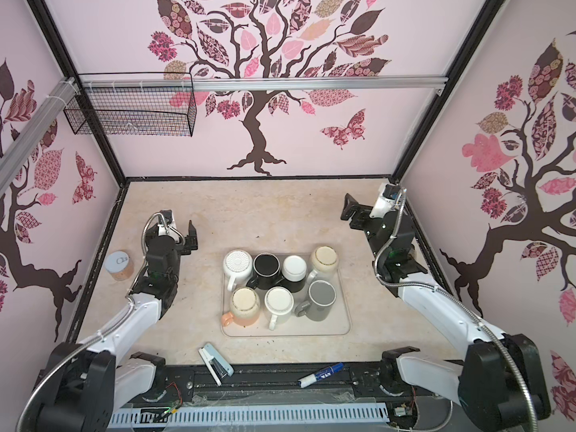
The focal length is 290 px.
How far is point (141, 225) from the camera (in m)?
1.087
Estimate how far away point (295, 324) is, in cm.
83.8
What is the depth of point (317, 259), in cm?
88.8
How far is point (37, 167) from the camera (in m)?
0.778
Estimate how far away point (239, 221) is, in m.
1.103
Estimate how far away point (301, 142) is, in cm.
117.1
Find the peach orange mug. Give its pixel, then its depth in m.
(245, 301), 0.801 m
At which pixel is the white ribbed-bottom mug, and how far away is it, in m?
(238, 265), 0.880 m
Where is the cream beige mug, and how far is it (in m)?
(324, 259), 0.889 m
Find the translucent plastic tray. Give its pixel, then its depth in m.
(337, 322), 0.855 m
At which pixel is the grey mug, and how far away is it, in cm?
(322, 295), 79.2 cm
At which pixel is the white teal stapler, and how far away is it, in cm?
(219, 368), 76.1 cm
